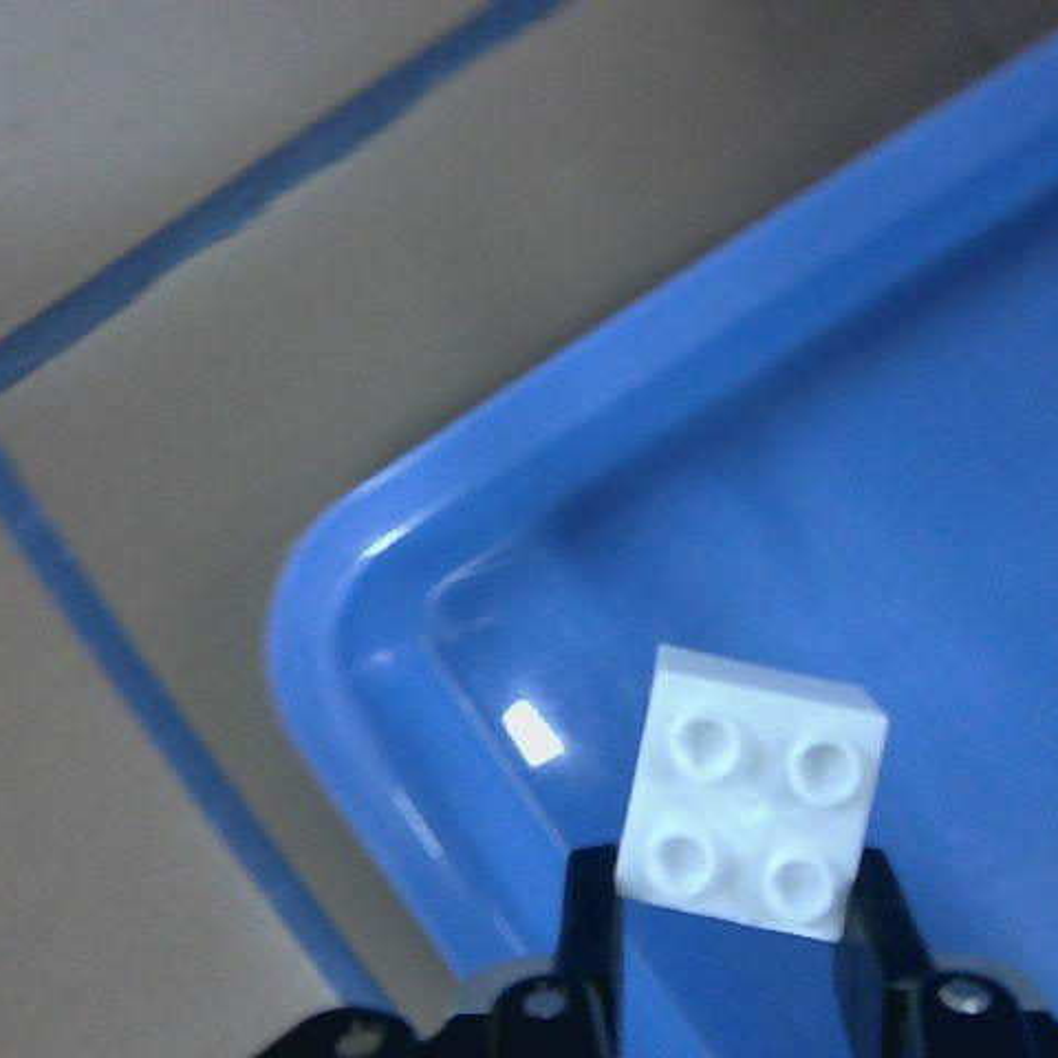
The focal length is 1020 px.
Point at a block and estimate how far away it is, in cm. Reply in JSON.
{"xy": [757, 759], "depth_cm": 13.9}
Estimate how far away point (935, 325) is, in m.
0.220
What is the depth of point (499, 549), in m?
0.226
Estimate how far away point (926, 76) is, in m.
0.212
